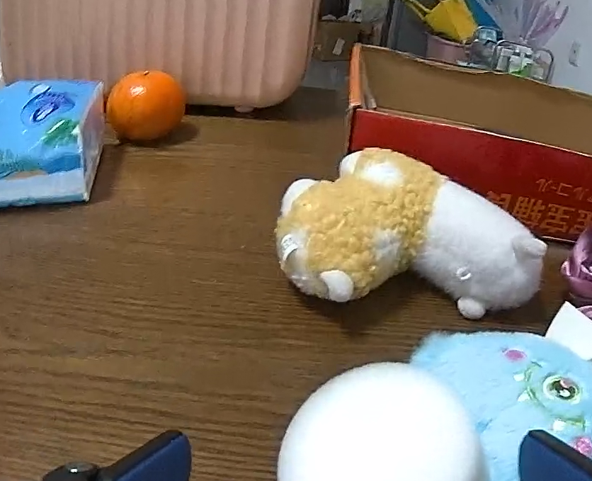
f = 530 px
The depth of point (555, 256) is 31.6 centimeters.
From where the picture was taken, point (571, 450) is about 10.6 centimeters away.
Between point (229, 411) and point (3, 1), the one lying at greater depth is point (3, 1).
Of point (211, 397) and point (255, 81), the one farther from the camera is point (255, 81).
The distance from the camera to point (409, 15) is 273.6 centimeters.
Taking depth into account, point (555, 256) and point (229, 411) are 23.6 centimeters apart.
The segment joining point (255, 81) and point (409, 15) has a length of 262.2 centimeters.
